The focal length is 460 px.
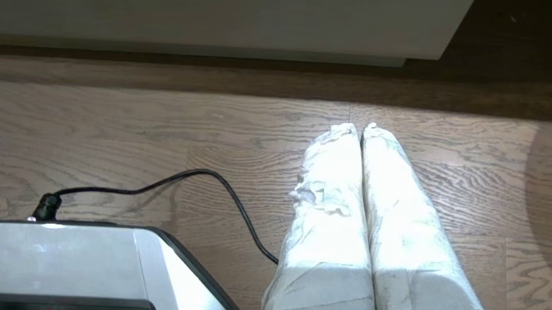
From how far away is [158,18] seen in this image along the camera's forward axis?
2.500 ft

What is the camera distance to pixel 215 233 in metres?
0.846

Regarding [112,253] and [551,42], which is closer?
[112,253]

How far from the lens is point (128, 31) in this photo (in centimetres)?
82.3

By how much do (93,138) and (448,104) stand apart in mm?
697

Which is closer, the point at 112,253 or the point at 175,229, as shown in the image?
the point at 112,253

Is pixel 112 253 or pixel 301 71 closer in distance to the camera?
pixel 112 253

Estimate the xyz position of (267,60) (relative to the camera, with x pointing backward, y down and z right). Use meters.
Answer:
(-0.925, -0.191, -0.014)

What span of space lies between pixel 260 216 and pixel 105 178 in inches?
12.01

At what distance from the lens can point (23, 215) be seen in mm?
886

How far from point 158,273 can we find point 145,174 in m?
0.334

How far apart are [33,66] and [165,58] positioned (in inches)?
10.51

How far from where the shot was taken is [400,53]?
787mm

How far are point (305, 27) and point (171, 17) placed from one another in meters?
0.217

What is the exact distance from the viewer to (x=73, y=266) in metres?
0.599

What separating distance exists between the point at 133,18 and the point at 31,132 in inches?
13.28

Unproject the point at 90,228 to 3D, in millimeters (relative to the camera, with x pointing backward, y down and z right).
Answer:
(-609, 96, -239)

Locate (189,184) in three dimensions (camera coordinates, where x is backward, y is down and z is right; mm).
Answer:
(-875, 57, -162)

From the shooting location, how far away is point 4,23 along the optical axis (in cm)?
83.9

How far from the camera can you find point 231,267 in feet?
2.710

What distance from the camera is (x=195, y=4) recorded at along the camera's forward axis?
707 mm
